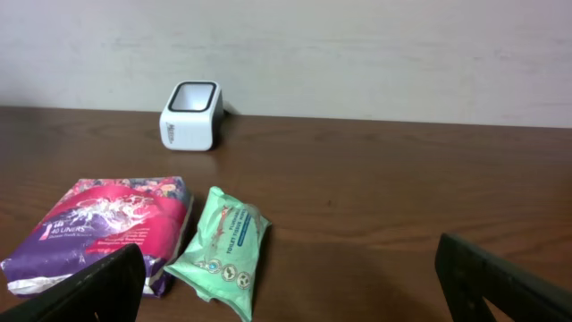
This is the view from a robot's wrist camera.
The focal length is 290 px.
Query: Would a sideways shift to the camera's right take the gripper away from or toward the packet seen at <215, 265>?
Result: Away from
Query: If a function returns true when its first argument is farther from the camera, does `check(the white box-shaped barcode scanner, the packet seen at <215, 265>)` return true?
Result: Yes
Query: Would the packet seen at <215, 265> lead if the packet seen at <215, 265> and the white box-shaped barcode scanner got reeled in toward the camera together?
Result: Yes
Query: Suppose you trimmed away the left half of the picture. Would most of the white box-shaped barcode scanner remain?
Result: No
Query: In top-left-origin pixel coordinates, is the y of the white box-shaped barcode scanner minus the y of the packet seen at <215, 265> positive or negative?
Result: Negative
